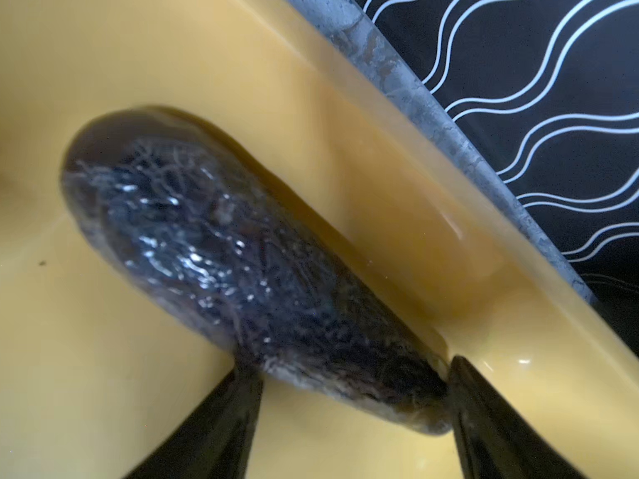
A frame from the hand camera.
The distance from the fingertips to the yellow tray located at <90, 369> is 7.8 centimeters.
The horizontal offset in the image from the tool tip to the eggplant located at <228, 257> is 2.9 centimeters left.
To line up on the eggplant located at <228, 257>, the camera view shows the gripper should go up.
